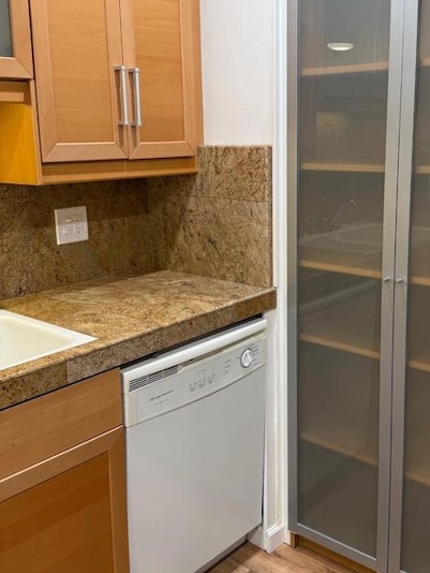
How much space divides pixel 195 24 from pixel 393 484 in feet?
5.53

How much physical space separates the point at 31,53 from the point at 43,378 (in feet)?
2.92

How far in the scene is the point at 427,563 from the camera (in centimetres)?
205

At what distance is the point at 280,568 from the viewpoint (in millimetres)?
2334

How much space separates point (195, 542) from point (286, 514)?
45 cm

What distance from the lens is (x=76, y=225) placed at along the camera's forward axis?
2346mm

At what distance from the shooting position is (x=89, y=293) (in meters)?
2.23

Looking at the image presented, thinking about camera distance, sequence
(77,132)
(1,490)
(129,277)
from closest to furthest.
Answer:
(1,490), (77,132), (129,277)

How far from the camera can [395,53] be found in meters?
1.76

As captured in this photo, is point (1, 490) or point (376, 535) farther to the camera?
point (376, 535)

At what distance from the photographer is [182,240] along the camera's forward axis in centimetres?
245

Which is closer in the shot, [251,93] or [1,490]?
[1,490]

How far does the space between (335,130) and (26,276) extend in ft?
3.79

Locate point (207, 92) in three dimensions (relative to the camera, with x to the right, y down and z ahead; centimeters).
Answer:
(-3, -69, 223)

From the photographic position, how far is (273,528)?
242cm

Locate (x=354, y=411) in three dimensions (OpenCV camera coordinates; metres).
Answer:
(0.47, 0.42, 2.14)

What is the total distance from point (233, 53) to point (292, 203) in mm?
551

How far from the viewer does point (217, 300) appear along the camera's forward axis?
2083 mm

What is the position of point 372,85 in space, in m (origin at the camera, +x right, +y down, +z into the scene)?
(0.48, -0.61, 1.86)

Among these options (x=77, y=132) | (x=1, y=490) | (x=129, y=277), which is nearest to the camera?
(x=1, y=490)

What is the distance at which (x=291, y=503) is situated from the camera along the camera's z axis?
2.39 m

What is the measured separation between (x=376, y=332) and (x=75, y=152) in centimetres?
109
